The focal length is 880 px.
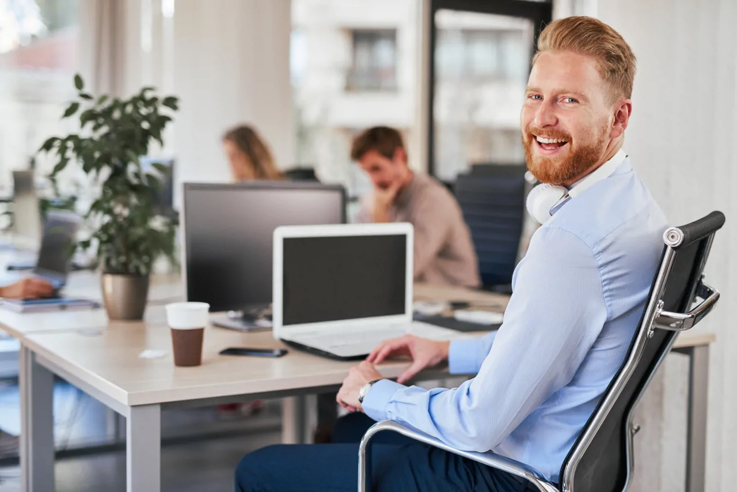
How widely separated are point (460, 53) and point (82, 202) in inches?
119

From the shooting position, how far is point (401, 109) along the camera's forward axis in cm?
720

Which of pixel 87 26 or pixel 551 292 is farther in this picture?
pixel 87 26

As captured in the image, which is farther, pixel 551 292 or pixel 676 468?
pixel 676 468

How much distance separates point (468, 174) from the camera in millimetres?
4469

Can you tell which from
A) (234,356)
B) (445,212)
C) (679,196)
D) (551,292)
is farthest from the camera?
(445,212)

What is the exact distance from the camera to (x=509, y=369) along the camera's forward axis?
55.7 inches

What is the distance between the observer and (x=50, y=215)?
3.51 metres

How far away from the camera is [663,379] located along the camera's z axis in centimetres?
266

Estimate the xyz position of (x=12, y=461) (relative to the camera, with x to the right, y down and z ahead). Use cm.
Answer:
(-129, 78, 320)

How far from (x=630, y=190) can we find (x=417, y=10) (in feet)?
17.8

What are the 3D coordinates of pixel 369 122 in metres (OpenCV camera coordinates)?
(0.01, -1.02, 7.29)

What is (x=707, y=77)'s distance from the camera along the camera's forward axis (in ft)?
8.32

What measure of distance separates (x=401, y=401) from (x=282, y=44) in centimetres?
539

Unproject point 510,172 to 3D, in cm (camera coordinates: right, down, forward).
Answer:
(75, -39, 462)

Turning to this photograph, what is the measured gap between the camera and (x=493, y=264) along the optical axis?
13.9 feet

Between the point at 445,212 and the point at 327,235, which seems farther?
the point at 445,212

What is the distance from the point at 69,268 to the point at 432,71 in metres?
4.14

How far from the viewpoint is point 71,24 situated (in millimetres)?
6613

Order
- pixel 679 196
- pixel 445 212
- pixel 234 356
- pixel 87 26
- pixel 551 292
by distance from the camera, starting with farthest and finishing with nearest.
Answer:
pixel 87 26
pixel 445 212
pixel 679 196
pixel 234 356
pixel 551 292

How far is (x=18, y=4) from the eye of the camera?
6.46 m

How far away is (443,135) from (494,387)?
18.1 ft

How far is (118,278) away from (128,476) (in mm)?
882
